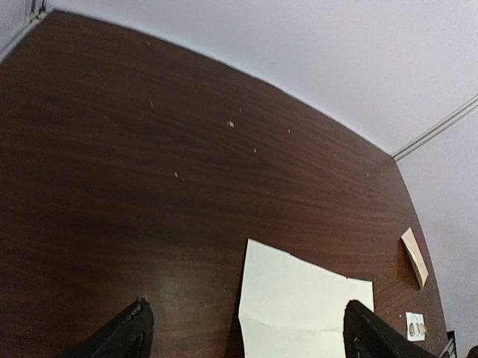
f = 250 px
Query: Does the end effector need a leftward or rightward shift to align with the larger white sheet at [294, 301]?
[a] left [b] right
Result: [b] right
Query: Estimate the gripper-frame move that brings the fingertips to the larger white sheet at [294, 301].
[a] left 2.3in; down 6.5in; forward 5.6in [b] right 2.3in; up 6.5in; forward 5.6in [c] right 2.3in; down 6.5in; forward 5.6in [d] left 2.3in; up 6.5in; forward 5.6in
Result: [c] right 2.3in; down 6.5in; forward 5.6in
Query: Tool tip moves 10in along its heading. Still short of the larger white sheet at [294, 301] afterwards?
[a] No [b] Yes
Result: [a] No
